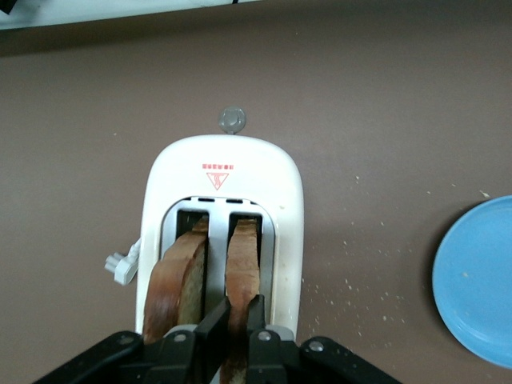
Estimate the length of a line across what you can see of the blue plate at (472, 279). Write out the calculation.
True size ≈ 16.5 cm
Edges: (472, 209), (472, 351)
Apparent size = 351 − 209 = 142 px
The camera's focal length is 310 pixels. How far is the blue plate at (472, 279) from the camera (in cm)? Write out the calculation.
Distance = focal length × true size / apparent size = 310 × 16.5 / 142 = 36.0 cm
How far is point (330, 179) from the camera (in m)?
0.389
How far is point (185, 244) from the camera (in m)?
0.217
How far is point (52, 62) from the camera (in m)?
0.417
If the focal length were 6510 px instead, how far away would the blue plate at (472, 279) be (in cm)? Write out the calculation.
Distance = focal length × true size / apparent size = 6510 × 16.5 / 142 = 756.4 cm
